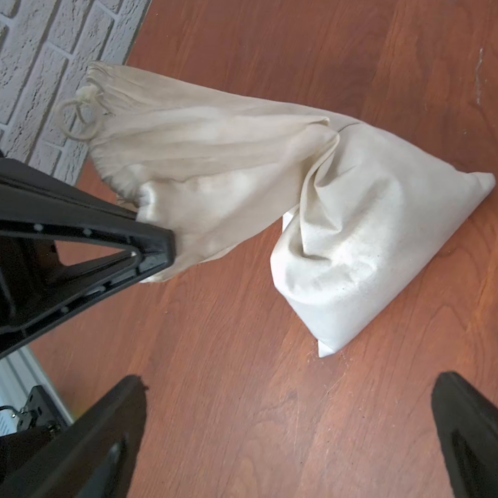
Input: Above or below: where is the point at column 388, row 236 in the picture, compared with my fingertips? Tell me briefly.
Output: The point at column 388, row 236 appears above the fingertips in the picture.
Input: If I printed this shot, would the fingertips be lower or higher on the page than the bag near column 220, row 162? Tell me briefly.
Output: The fingertips are lower in the shot.
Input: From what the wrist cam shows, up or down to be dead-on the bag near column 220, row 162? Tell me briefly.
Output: Go up to aim at the bag near column 220, row 162.
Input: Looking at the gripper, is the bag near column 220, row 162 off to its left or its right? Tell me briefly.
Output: For the bag near column 220, row 162, it's left.
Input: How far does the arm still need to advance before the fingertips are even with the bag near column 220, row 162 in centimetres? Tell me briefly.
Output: Still 9.5 centimetres.
